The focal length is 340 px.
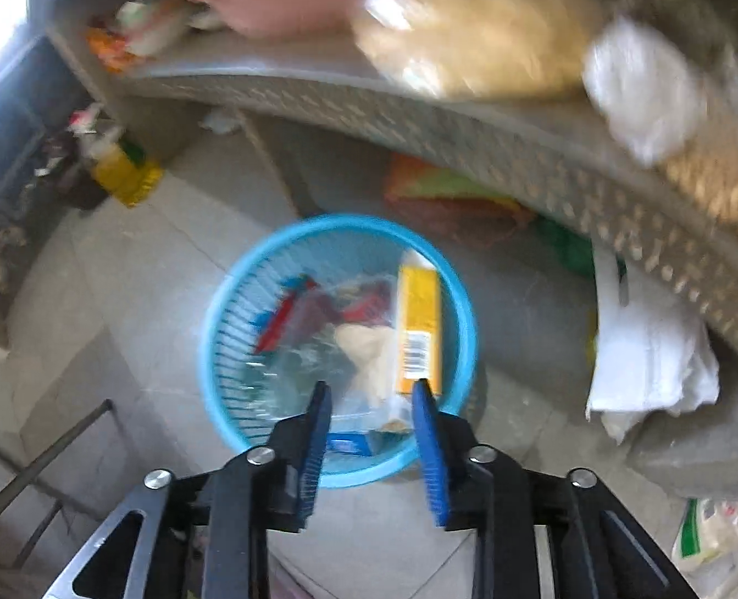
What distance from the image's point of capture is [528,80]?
16.3cm

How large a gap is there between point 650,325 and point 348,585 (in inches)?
20.57

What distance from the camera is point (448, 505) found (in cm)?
6.4

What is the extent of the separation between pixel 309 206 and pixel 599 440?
62.8 cm

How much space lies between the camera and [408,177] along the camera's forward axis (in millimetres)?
471

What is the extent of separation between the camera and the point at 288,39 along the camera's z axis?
10.88 inches

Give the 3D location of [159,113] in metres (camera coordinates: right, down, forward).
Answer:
(-0.618, -0.554, 0.739)

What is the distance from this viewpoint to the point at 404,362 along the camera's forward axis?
0.25 m

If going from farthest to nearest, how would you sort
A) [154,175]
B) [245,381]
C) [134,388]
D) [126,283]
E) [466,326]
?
[154,175] → [126,283] → [134,388] → [245,381] → [466,326]

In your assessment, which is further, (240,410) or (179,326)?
(179,326)

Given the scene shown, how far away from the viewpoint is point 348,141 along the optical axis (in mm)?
698

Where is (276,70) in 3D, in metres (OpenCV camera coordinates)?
(-0.072, -0.179, 0.211)

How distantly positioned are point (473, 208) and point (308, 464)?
0.51 metres

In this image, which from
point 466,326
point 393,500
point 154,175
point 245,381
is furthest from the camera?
point 154,175

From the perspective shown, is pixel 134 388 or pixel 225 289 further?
pixel 134 388

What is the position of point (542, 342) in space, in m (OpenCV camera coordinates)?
(0.257, 0.062, 0.450)

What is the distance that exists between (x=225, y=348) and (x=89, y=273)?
85.3cm

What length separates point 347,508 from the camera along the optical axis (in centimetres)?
41.7

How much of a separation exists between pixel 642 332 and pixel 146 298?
895 millimetres

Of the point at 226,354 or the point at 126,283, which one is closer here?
the point at 226,354

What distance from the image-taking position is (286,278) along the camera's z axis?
1.246ft

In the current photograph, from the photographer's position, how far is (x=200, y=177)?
79.8 centimetres

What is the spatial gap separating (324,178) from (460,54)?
1.718 feet
